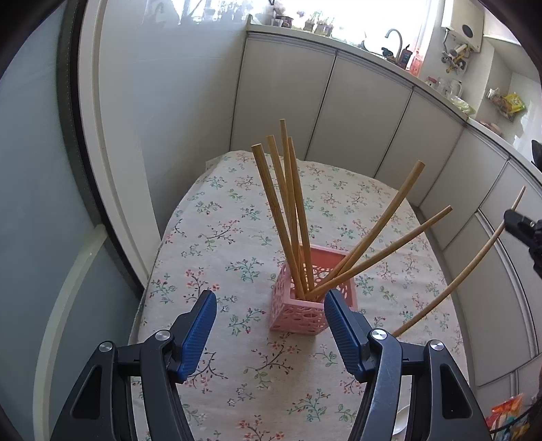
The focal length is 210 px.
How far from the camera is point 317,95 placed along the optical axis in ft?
2.761

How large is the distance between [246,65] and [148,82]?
0.672 meters

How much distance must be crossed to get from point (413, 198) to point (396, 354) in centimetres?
136.8

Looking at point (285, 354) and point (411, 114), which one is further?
point (411, 114)

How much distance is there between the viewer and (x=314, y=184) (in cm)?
52.7

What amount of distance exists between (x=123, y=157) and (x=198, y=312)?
17.0cm

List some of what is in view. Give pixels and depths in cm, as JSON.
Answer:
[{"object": "pink basket", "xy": [298, 317], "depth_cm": 21.3}, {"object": "bench", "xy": [215, 238], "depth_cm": 34.5}]

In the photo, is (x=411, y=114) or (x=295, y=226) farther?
(x=411, y=114)

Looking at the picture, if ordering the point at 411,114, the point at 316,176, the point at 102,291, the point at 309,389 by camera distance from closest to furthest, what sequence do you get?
the point at 102,291
the point at 309,389
the point at 316,176
the point at 411,114

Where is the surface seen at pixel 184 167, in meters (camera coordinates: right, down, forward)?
(-0.268, -0.169, 0.603)

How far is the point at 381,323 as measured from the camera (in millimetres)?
282

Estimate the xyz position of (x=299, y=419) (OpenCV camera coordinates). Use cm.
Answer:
(3.4, 23.4, 16.6)

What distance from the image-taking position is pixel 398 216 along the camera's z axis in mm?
521

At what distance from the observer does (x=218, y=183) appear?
43.9cm

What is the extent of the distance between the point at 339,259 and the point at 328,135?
89.2cm

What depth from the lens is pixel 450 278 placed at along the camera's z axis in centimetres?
75.6

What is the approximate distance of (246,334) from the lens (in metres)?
0.240

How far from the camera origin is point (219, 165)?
0.500 m
